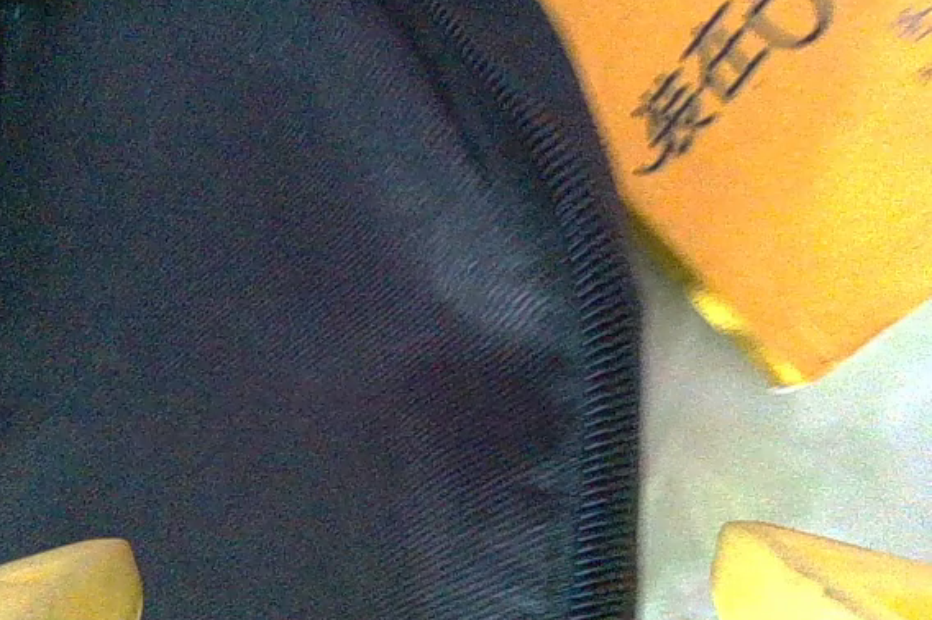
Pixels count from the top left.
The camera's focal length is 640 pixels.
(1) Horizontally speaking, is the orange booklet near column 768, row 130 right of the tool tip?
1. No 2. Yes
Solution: 2. Yes
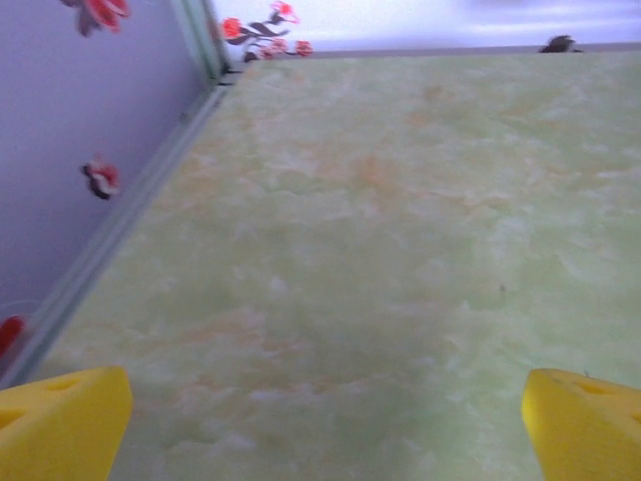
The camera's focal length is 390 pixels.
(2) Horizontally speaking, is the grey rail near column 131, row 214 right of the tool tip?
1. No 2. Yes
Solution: 1. No
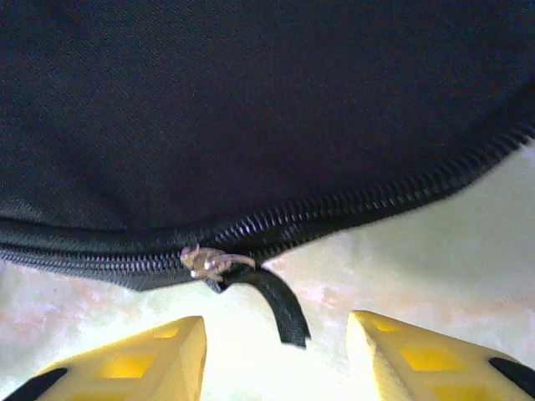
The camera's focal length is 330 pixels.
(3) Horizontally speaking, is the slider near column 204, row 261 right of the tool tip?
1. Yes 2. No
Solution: 2. No
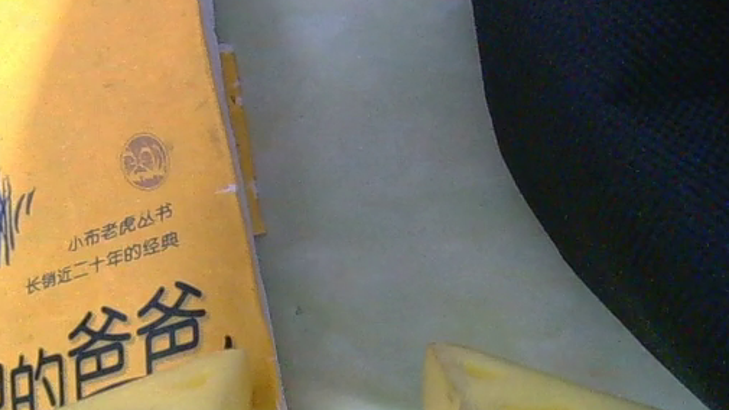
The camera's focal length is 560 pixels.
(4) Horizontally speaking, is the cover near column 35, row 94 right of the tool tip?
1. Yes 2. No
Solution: 2. No
